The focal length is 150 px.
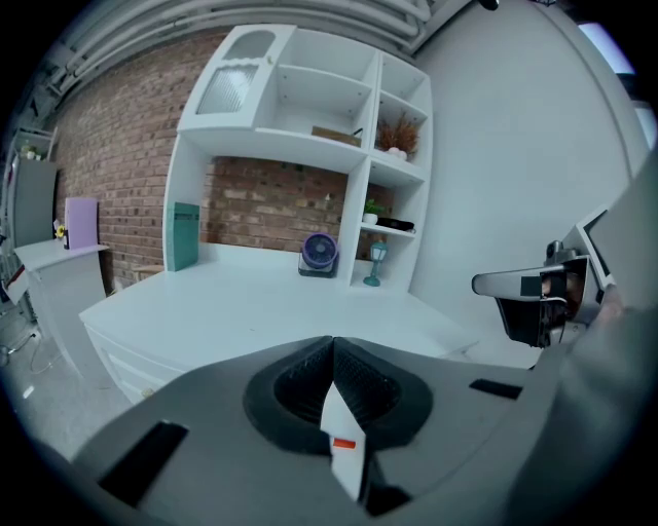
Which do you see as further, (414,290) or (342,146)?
(414,290)

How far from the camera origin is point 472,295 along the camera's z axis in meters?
0.502

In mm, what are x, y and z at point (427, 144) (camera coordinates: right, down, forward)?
(424, -526, 532)

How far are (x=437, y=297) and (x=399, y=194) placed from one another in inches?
21.90

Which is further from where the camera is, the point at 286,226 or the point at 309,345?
the point at 286,226

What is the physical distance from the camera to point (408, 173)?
20.77 inches

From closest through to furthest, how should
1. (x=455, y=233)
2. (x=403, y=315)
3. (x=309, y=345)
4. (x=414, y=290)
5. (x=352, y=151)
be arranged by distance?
(x=309, y=345) → (x=403, y=315) → (x=352, y=151) → (x=455, y=233) → (x=414, y=290)

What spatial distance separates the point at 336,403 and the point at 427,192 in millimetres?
756

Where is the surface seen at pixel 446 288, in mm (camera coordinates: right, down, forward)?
(541, 126, 633)

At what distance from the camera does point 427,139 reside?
1.733 feet

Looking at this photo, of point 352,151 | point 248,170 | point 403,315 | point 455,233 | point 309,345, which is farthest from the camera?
point 248,170

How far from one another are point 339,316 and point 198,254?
724mm

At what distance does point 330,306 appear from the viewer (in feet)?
1.411

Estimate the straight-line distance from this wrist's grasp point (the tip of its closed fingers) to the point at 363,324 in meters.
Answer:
0.287

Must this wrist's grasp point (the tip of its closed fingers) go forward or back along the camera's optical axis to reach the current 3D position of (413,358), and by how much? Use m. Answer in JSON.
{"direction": "back", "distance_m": 0.045}

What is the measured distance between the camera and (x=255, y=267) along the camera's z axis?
2.162ft

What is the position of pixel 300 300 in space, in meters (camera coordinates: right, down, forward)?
(-0.092, 0.114, 0.440)

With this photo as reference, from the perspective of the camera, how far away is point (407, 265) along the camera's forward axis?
2.114ft

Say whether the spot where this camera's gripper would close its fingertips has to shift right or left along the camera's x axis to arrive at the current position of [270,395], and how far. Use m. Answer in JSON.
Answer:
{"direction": "left", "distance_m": 0.028}

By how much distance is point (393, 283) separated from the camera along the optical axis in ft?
2.388

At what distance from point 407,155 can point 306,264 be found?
71.7cm

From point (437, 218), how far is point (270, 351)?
0.914 m

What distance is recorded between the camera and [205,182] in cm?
61.6

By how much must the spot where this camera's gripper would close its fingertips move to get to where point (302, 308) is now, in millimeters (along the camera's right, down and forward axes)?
(-86, 72, 288)

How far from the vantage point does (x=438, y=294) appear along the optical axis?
67.4 cm

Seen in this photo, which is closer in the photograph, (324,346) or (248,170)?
(324,346)

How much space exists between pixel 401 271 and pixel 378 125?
0.686 m
